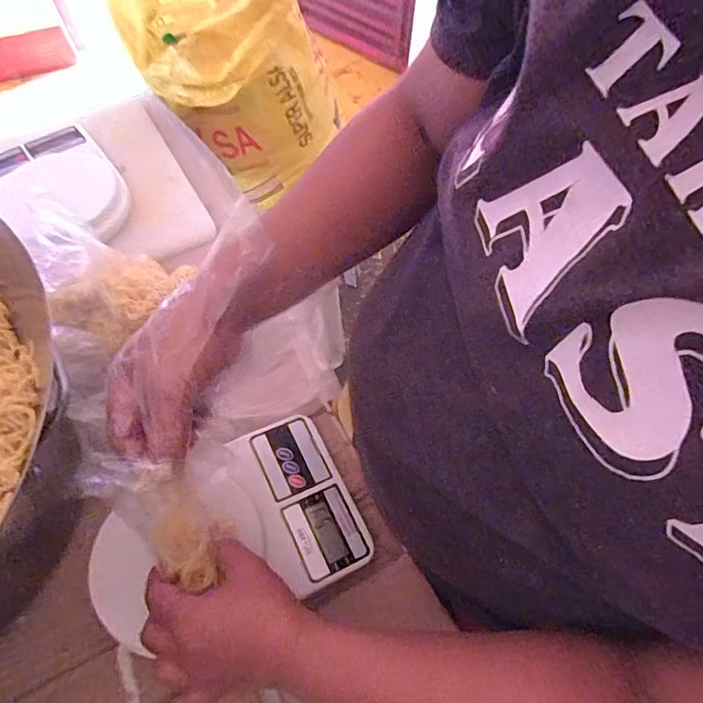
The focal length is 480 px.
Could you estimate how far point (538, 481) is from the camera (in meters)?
0.207

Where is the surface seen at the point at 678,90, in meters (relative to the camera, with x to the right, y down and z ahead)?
(0.093, -0.074, 0.139)

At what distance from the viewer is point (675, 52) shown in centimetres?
13.6

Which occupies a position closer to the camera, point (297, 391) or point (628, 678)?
point (628, 678)

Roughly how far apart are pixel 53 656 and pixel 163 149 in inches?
22.84

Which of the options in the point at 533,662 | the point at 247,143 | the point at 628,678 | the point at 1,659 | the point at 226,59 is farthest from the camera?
the point at 247,143

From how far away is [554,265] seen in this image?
172 mm

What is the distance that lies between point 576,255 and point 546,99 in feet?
0.171

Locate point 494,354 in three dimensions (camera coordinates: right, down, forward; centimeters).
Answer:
(6.3, 0.2, 21.1)

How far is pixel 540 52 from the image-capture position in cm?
15.8

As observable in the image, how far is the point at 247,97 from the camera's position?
716 mm

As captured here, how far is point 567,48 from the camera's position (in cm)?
15.1

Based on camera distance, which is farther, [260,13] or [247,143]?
[247,143]

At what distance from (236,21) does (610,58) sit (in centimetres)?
62.6

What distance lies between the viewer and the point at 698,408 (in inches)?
5.53

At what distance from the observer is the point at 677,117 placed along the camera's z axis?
0.142 m

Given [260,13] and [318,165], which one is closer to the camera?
[318,165]

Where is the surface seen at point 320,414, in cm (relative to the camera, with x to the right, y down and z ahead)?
(-3.2, 6.6, 49.3)

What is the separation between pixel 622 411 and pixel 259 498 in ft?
1.065

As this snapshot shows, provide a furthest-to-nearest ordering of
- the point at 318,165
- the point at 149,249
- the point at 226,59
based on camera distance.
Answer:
the point at 226,59 > the point at 149,249 > the point at 318,165

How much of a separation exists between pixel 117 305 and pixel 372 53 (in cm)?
219.0

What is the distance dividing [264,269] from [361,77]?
89.73 inches

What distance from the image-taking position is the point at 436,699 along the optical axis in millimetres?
251
